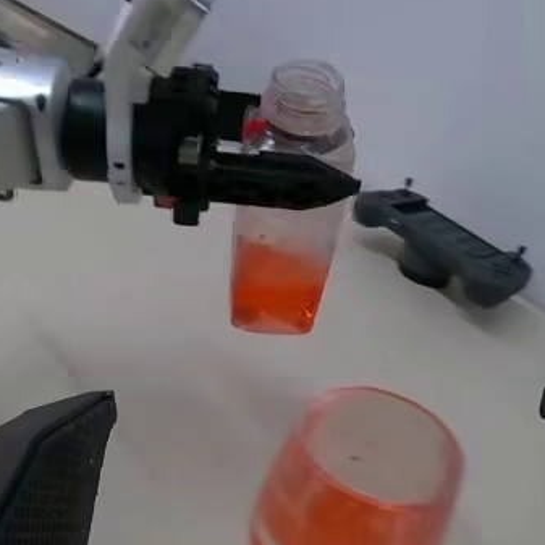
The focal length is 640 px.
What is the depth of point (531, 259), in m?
0.701
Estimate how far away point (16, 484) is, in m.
0.069
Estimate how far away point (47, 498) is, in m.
0.075
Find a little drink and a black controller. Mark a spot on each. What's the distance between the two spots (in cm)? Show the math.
Little drink: at (278, 287), depth ≈ 34.2 cm
Black controller: at (443, 248), depth ≈ 64.7 cm
Offset in the image plane ≈ 18.7 cm
Depth offset = 64.7 - 34.2 = 30.5 cm
Straight-line distance = √(offset in the image plane² + depth offset²) = √(18.7² + 30.5²) = 35.8 cm
